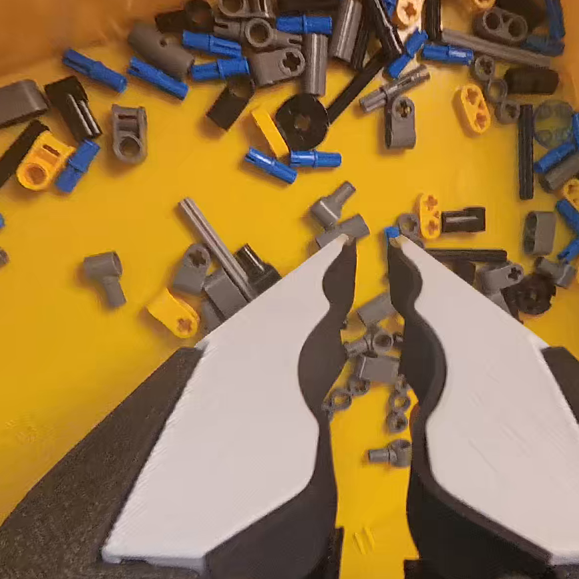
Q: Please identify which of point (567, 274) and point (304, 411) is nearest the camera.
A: point (304, 411)
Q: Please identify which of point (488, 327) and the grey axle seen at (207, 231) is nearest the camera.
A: point (488, 327)
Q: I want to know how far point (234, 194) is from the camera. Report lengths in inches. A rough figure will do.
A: I'd say 7 inches.
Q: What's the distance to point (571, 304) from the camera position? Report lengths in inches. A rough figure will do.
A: Point (571, 304) sits about 7 inches away.
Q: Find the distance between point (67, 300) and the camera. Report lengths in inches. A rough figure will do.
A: Its depth is about 7 inches.
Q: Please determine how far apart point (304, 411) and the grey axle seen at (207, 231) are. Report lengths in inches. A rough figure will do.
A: Just about 4 inches.
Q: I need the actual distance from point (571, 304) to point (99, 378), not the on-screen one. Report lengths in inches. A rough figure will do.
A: Best guess: 6 inches.
